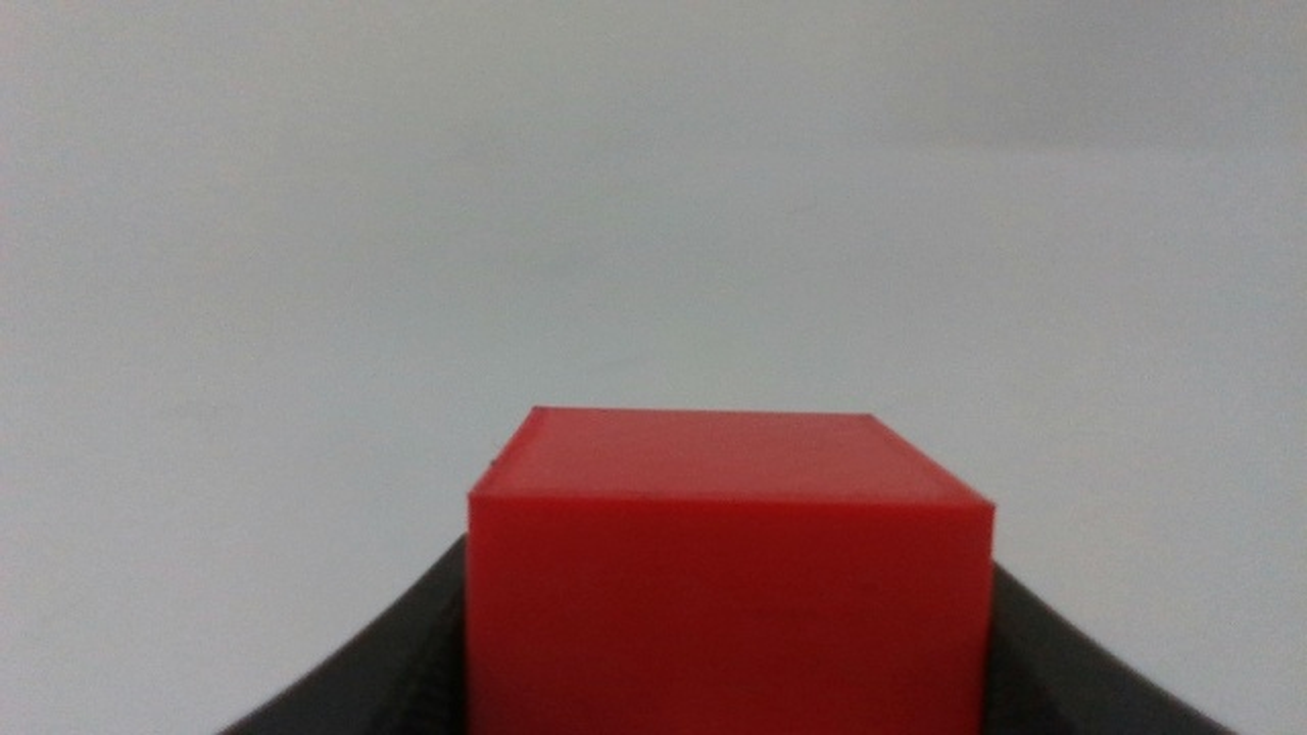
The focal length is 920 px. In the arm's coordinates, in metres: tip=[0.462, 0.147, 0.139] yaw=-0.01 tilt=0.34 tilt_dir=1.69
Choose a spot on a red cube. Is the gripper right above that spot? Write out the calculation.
Red cube: pixel (732, 568)
Where the gripper would land: (705, 612)
Error right in the image: about 0.002 m
Error up in the image: about 0.012 m
Image right, in the arm's axes = (cos(yaw), sin(yaw)) = (cos(-0.01), sin(-0.01)) = (1.000, -0.010)
Image up, in the arm's axes = (-sin(yaw), cos(yaw)) = (0.010, 1.000)
Move = error right * image right + error up * image up = 0.002 * (1.000, -0.010) + 0.012 * (0.010, 1.000) = (0.002, 0.012) m
Target = tip + move = (0.462, 0.147) + (0.002, 0.012) = (0.464, 0.159) m
Distance to move = sqrt(0.002^2 + 0.012^2) = 0.012 m
Lined up (within 0.02 m)? 0.012 < 0.02, so yes
